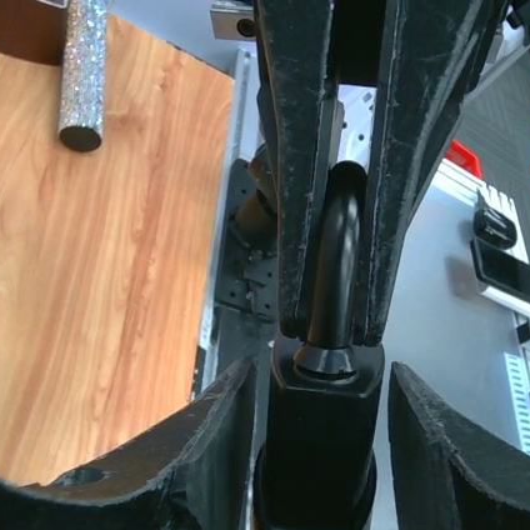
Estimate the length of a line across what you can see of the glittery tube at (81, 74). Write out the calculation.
Actual span ≈ 3.8 cm
Edge pixels: (62, 74), (103, 76)
Span in the image = √((103 − 62)² + (76 − 74)²) = 41 px
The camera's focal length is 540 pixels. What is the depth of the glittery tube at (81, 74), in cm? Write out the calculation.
Depth = focal length × actual span ÷ span in the image = 540 × 3.8 ÷ 41 = 50.0 cm
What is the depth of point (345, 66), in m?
0.106
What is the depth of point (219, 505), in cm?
8.6
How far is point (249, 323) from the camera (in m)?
0.552
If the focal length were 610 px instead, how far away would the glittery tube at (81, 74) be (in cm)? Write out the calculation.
Depth = focal length × actual span ÷ span in the image = 610 × 3.8 ÷ 41 = 56.5 cm
